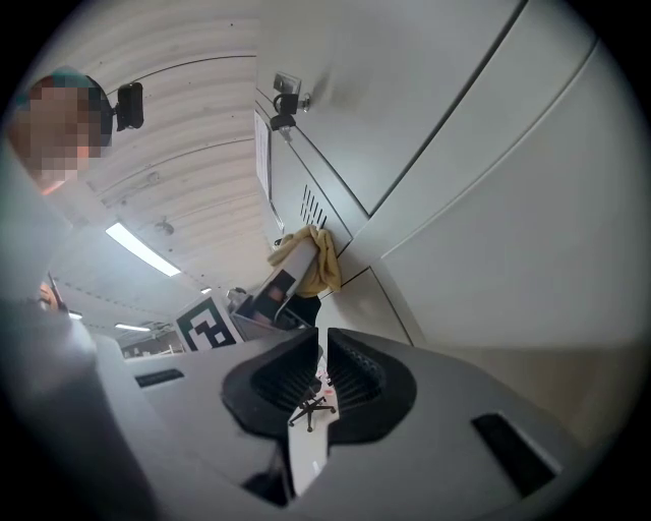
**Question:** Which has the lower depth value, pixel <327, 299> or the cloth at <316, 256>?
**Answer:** the cloth at <316, 256>

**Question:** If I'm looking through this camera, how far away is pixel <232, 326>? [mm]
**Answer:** 123 millimetres

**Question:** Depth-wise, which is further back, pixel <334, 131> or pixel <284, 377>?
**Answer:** pixel <334, 131>

